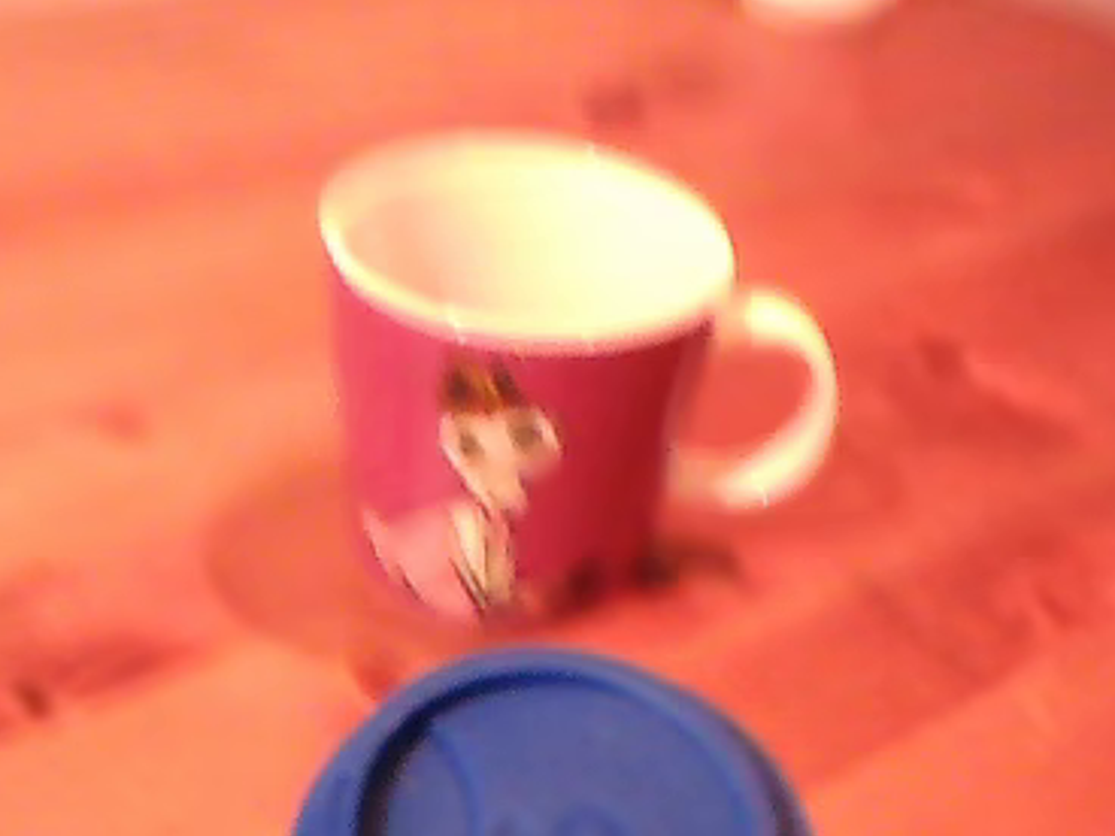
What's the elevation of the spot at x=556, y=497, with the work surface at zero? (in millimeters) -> 41 mm
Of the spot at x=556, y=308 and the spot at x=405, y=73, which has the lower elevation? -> the spot at x=405, y=73
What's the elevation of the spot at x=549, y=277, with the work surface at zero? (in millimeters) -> 55 mm
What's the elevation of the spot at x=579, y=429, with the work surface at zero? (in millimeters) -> 59 mm
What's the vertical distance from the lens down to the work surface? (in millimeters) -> 205 mm
